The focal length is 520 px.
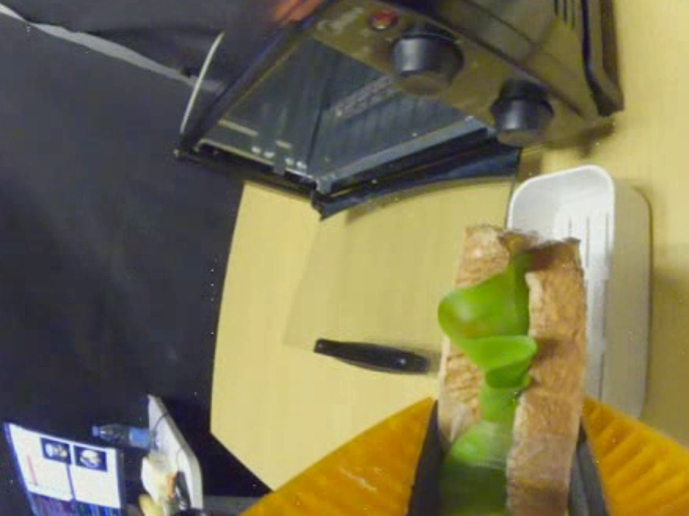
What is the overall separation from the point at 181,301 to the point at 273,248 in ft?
2.487

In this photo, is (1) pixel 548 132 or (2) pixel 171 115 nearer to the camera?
(1) pixel 548 132

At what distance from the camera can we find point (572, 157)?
290mm

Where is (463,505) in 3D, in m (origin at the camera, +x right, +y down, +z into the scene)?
(0.024, 0.068, 0.106)

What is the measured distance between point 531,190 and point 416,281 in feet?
0.541

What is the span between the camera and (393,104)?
17.23 inches

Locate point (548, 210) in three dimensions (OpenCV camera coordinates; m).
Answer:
(0.114, -0.029, 0.264)

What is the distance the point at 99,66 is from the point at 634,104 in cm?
135.1

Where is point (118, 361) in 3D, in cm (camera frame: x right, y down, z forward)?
(-67.5, 34.9, 134.3)

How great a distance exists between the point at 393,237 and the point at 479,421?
0.347m

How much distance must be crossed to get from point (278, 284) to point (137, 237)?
0.815 metres

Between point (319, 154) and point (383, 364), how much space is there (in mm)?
271

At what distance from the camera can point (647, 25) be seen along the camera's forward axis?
25.7 centimetres

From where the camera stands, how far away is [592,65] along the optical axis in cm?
24.9

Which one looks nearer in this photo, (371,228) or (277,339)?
(371,228)

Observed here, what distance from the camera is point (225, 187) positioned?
1.371m

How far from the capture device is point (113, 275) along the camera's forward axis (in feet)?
4.349

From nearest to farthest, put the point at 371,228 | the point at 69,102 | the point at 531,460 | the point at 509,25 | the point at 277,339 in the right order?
the point at 531,460 → the point at 509,25 → the point at 371,228 → the point at 277,339 → the point at 69,102

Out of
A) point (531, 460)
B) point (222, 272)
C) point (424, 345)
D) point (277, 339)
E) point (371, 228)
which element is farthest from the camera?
point (222, 272)

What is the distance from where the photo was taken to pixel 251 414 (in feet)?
2.355

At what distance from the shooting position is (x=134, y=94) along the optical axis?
1.236 meters

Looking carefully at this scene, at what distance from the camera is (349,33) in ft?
0.709

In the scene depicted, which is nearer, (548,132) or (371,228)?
(548,132)
